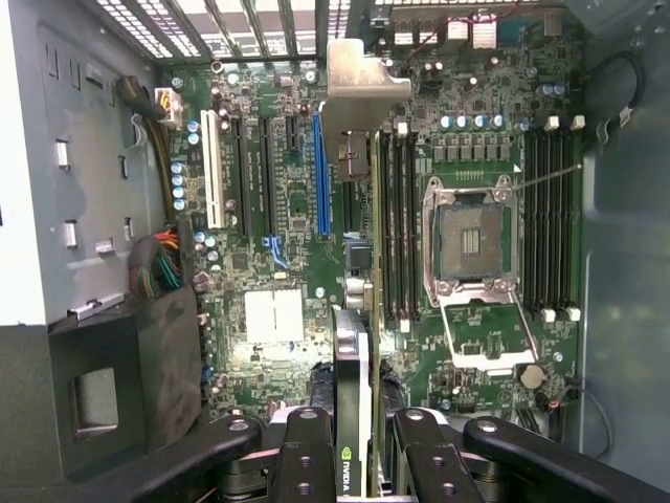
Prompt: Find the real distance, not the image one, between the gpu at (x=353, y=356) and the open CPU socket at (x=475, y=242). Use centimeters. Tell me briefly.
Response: I get 22.4cm.

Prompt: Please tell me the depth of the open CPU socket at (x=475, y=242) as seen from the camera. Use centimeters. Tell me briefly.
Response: 32.6cm from the camera.

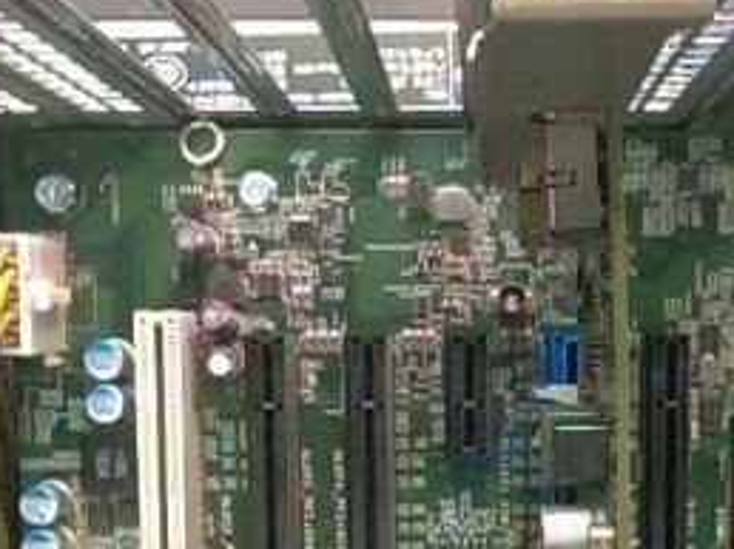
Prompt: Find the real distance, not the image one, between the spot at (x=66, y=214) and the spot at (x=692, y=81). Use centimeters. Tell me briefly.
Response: I get 12.9cm.

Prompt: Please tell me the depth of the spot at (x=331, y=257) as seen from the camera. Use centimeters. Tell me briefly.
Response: 23.9cm from the camera.

